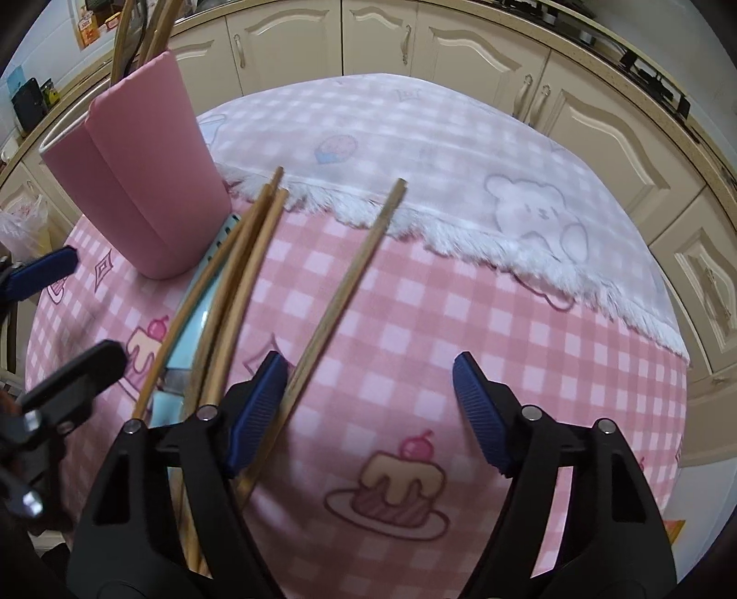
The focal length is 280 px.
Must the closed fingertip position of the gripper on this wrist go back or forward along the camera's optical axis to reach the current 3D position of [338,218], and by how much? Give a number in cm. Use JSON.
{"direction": "forward", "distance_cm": 2.4}

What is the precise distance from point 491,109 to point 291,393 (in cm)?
28.4

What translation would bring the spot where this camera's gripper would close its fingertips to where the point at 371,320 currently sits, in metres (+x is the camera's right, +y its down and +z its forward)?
(-0.001, -0.020, 0.001)

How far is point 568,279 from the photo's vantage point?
13.7cm

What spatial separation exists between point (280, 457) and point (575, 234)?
0.702 ft

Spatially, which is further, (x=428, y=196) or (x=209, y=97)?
(x=209, y=97)

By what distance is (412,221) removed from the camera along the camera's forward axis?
0.15 meters

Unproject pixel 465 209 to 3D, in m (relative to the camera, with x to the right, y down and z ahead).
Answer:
(0.055, -0.044, 0.158)

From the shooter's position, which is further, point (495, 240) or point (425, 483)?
point (495, 240)

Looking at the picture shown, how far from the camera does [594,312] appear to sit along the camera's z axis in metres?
0.13

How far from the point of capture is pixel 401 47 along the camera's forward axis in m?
0.65

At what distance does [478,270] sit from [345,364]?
83 mm

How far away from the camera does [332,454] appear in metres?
0.10

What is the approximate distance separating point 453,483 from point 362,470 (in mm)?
40

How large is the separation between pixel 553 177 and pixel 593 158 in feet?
1.43

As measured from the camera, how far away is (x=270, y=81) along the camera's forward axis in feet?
2.69

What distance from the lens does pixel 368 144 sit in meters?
0.18

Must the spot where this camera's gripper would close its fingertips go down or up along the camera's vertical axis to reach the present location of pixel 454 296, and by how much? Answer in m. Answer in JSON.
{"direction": "up", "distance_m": 0.030}

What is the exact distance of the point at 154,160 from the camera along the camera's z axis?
8.6 centimetres

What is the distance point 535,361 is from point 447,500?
78 millimetres

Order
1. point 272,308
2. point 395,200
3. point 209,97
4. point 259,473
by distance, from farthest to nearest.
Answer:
point 209,97 > point 395,200 > point 272,308 > point 259,473

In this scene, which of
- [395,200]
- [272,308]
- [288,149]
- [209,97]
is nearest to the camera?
[272,308]

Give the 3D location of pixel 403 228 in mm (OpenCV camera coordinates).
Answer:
(17, -30, 151)

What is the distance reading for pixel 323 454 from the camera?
4.04 inches

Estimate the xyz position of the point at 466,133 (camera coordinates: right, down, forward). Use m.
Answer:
(0.076, -0.121, 0.196)

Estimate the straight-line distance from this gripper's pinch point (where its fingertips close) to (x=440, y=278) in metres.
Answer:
0.05

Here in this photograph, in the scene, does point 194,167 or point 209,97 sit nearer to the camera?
point 194,167
